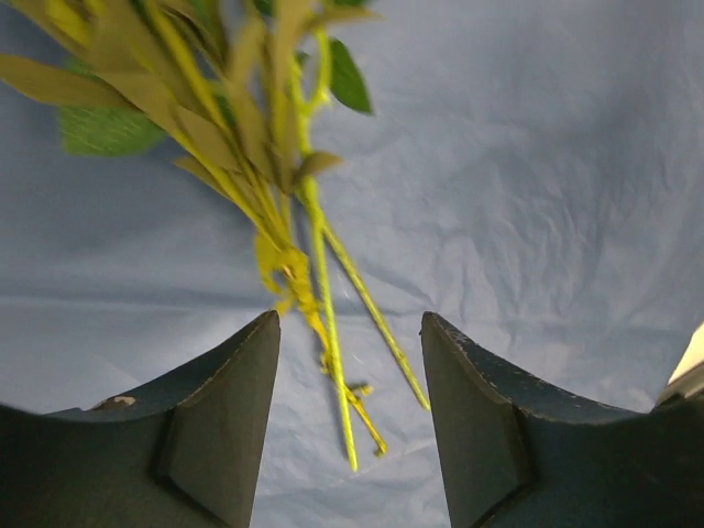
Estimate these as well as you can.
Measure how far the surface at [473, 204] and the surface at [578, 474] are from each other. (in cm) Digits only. 21.4
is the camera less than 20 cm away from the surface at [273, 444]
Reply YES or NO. NO
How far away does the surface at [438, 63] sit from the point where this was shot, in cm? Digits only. 21.3
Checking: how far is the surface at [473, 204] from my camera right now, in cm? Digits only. 25.2
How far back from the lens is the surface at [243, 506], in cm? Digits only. 10.4
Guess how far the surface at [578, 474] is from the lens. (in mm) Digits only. 52
